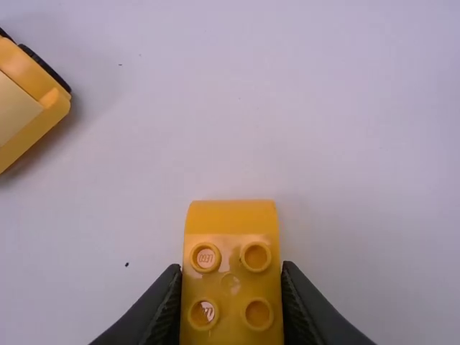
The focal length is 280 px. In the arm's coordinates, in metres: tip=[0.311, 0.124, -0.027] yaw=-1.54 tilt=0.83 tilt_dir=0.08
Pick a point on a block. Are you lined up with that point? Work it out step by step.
Block: at (231, 287)
Spot straight below the gripper: (232, 279)
Error right in the image ≈ 0.000 m
Error up in the image ≈ -0.003 m
Image right, in the arm's axes = (cos(yaw), sin(yaw)) = (cos(-1.54), sin(-1.54)) = (0.031, -1.000)
Image up, in the arm's axes = (-sin(yaw), cos(yaw)) = (1.000, 0.031)
Move = error right × image right + error up × image up = 0.000 × (0.031, -1.000) + (-0.003) × (1.000, 0.031) = (-0.003, 0.000) m
New position = tip + move = (0.311, 0.124) + (-0.003, 0.000) = (0.308, 0.124) m
Distance to move = √((-0.003)² + 0.000²) = 0.003 m
Lined up (within 0.02 m)? 0.003 < 0.02, so yes
